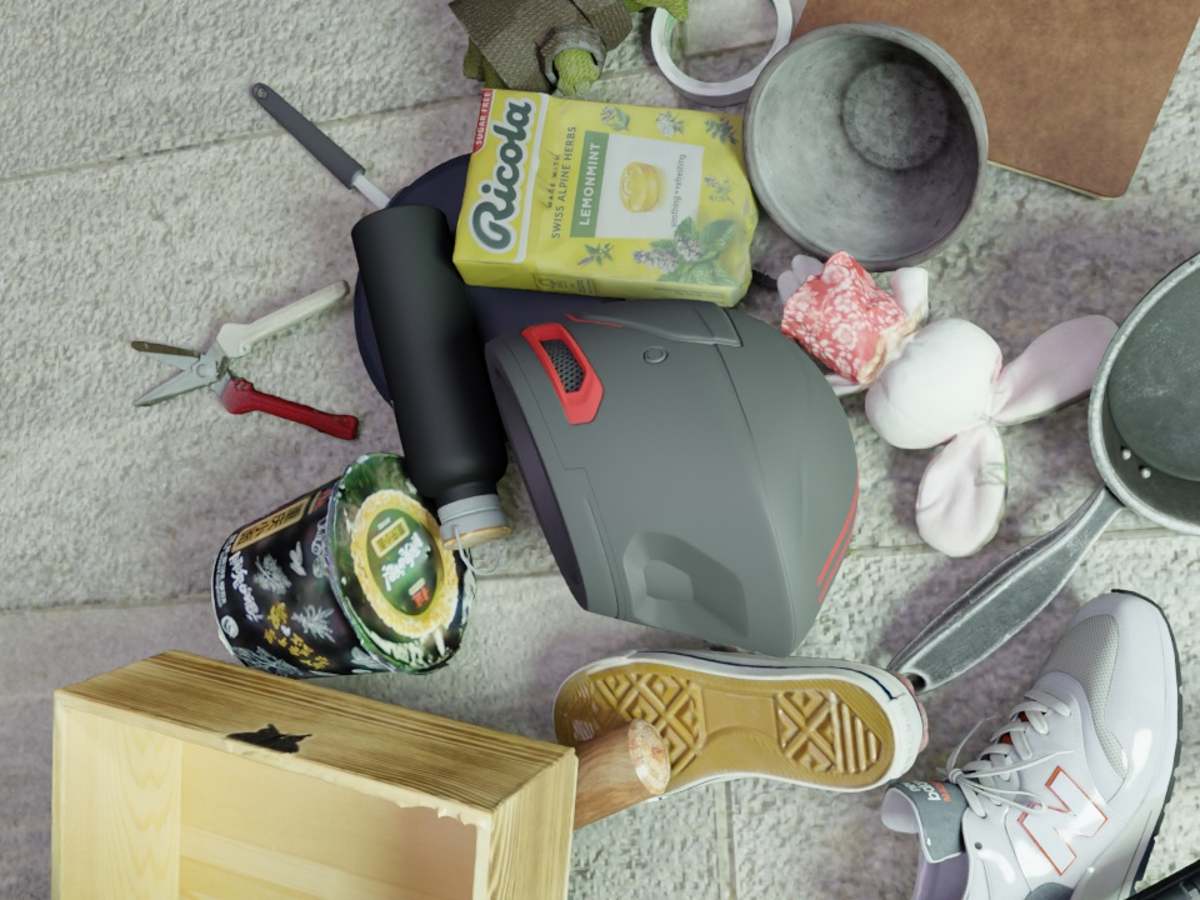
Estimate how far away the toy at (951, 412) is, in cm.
65.7
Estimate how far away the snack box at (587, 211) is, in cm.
70.8
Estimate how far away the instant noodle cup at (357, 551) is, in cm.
70.9
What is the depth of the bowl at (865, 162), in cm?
67.0
